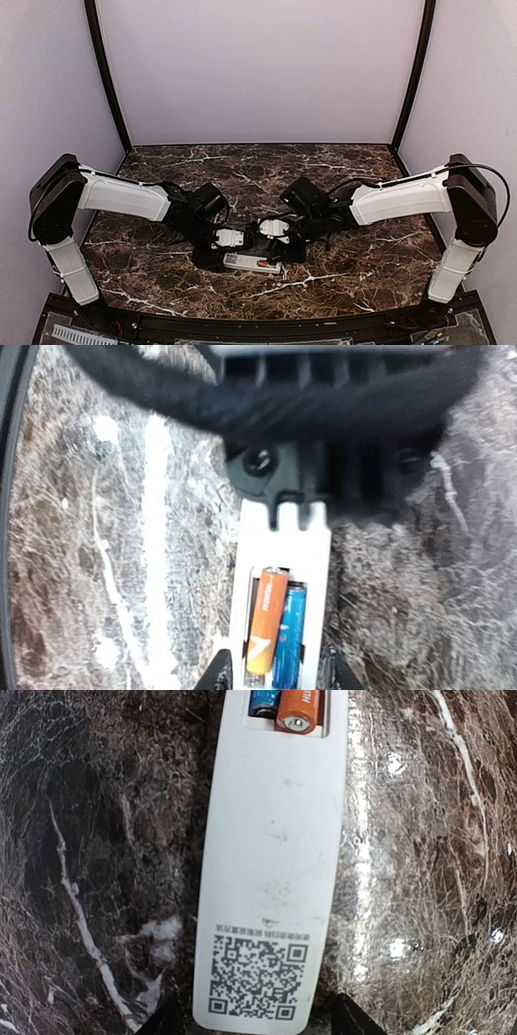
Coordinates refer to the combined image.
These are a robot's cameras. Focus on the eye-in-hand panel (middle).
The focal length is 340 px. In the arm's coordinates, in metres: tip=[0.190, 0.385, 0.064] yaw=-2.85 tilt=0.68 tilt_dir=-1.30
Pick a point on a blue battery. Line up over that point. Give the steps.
Blue battery: pixel (288, 639)
Spot straight below the gripper: (276, 643)
Offset right in the image: about 0.004 m
Offset up in the image: about 0.002 m
Image right, in the arm's axes = (cos(yaw), sin(yaw)) = (cos(-2.85), sin(-2.85)) = (-0.958, -0.287)
Image up, in the arm's axes = (-sin(yaw), cos(yaw)) = (0.287, -0.958)
Move = offset right * image right + offset up * image up = 0.004 * (-0.958, -0.287) + 0.002 * (0.287, -0.958) = (-0.003, -0.003) m
New position = tip + move = (0.190, 0.385) + (-0.003, -0.003) = (0.187, 0.382) m
Length of the move = sqrt((-0.003)^2 + (-0.003)^2) = 0.004 m
Lined up before moving (within 0.02 m)? 0.004 < 0.02, so yes
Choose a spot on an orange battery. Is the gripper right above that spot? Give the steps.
Orange battery: pixel (265, 620)
Spot straight below the gripper: (276, 643)
Offset right in the image: about -0.004 m
Offset up in the image: about 0.010 m
Image right, in the arm's axes = (cos(yaw), sin(yaw)) = (cos(-2.85), sin(-2.85)) = (-0.958, -0.287)
Image up, in the arm's axes = (-sin(yaw), cos(yaw)) = (0.287, -0.958)
Move = offset right * image right + offset up * image up = -0.004 * (-0.958, -0.287) + 0.010 * (0.287, -0.958) = (0.007, -0.008) m
New position = tip + move = (0.190, 0.385) + (0.007, -0.008) = (0.197, 0.377) m
Length of the move = sqrt(0.007^2 + (-0.008)^2) = 0.011 m
Lined up (within 0.02 m)? 0.011 < 0.02, so yes
